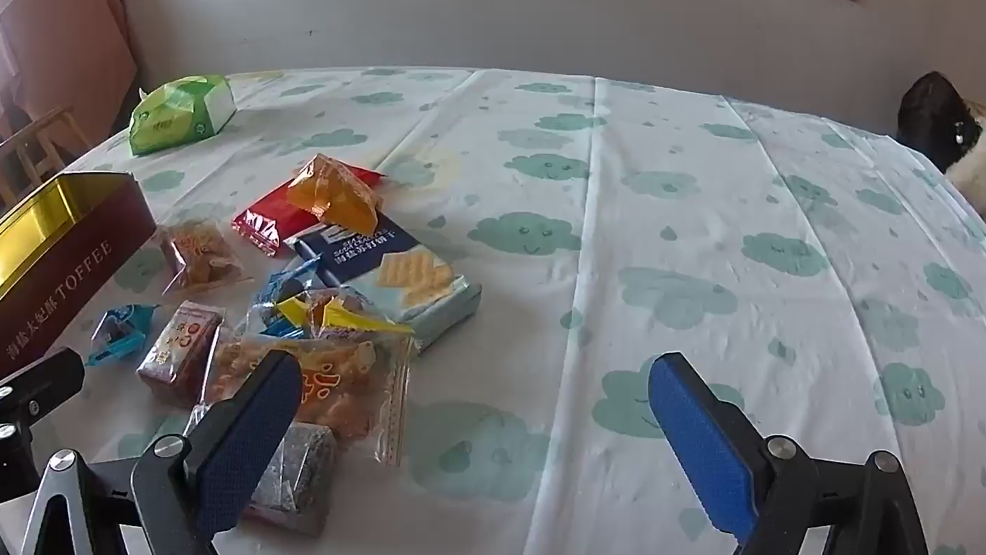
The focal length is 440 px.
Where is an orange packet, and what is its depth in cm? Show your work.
Location: (325, 187)
Edges: (323, 221), (353, 172)
Size in the image = √((353 - 323)² + (221 - 172)²) = 57 px
Real size ≈ 3.4 cm
Depth = focal length · real size / size in the image = 440 · 3.4 / 57 = 26.2 cm
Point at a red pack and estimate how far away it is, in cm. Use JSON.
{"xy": [270, 218], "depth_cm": 27.3}
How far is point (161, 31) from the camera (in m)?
1.553
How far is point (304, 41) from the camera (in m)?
1.378
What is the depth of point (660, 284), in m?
0.223
